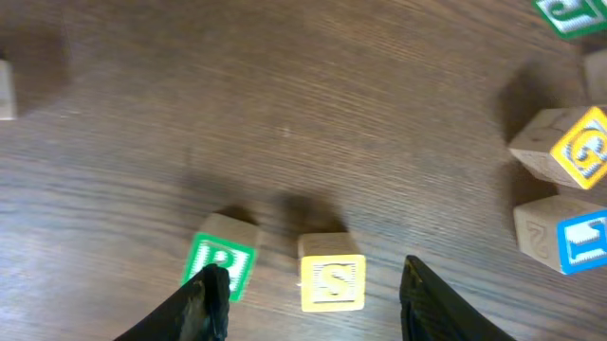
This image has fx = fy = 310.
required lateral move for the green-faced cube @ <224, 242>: Left.
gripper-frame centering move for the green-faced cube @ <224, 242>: Left 3.7 centimeters / down 2.4 centimeters.
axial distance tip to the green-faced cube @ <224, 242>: 4.7 centimeters.
